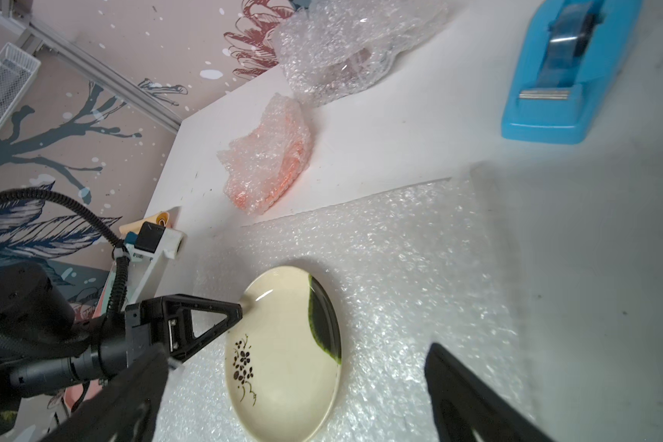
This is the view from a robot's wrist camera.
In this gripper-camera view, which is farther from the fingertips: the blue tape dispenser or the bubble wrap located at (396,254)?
The blue tape dispenser
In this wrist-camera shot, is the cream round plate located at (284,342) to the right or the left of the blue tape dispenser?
Left
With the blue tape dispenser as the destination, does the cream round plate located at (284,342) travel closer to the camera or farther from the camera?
Closer
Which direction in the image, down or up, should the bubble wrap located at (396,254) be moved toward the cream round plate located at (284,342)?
Down
